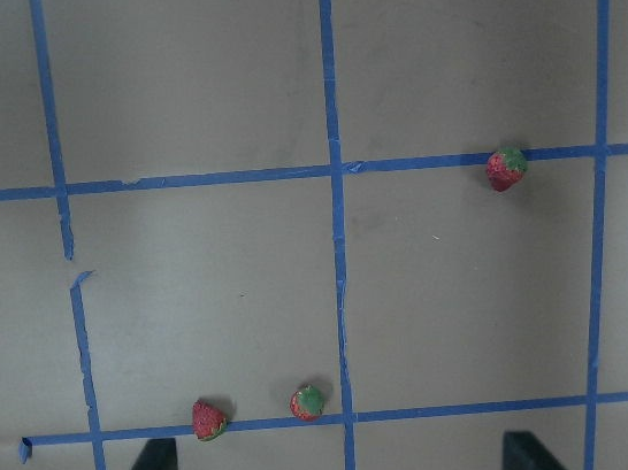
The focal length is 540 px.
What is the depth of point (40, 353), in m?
0.50
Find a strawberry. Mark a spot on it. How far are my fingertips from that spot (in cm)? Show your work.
Where the fingertips would meet: pixel (336, 446), depth ≈ 16.0 cm
Strawberry: pixel (507, 163), depth ≈ 44.5 cm
Ahead = object depth - fingertip depth = 44.5 - 16.0 = 28.5 cm
Right of the fingertips ≈ 16.4 cm
Down from the fingertips ≈ -13.3 cm
Straight-line distance = √(ahead² + right² + down²) = √(28.5² + 16.4² + (-13.3)²) = 35.5 cm
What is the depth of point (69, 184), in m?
0.47
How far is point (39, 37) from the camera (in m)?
0.45
